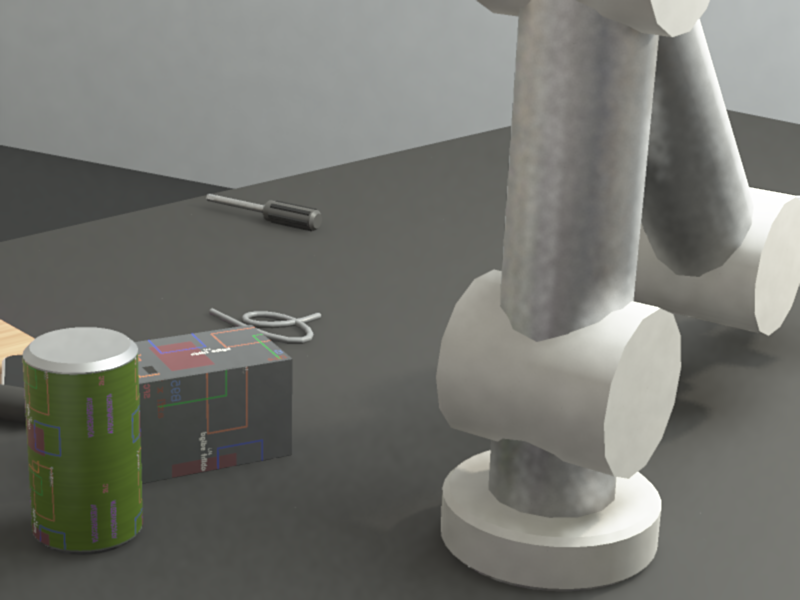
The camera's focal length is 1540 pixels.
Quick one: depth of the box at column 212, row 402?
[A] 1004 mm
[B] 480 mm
A
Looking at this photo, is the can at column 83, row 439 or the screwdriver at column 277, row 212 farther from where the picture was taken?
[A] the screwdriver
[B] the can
A
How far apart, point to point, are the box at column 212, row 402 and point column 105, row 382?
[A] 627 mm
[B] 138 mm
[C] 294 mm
B
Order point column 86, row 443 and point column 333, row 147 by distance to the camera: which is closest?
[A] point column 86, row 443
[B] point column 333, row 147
A
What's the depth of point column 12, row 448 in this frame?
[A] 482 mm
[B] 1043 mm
B
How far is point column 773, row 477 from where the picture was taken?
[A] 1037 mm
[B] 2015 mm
A
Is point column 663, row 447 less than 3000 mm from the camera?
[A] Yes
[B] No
A
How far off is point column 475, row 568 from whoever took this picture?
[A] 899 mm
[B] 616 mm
A
